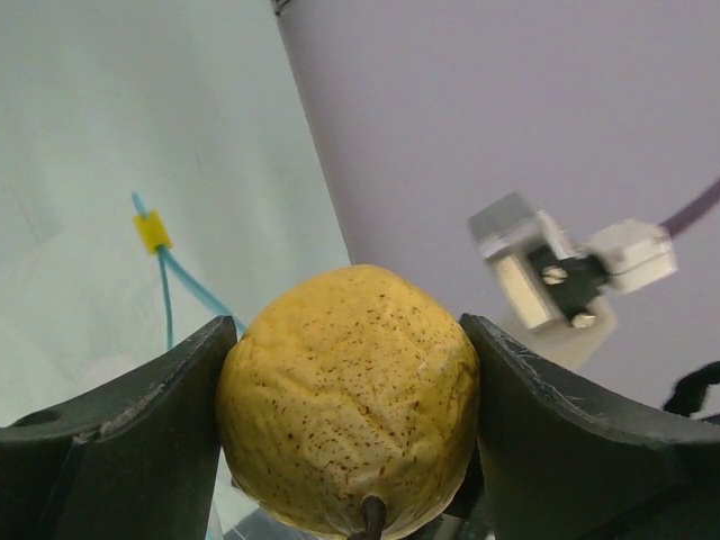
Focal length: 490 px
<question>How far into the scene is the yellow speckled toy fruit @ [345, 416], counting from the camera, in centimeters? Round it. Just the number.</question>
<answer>10</answer>
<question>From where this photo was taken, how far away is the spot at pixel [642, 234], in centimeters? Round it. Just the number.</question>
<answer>15</answer>
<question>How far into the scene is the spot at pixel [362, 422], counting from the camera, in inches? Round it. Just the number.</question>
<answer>4</answer>
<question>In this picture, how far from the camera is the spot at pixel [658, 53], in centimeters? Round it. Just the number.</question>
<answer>58</answer>
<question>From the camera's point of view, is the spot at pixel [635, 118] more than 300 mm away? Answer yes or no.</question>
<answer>Yes.</answer>
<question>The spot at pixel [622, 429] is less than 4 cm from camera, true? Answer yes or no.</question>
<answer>No.</answer>
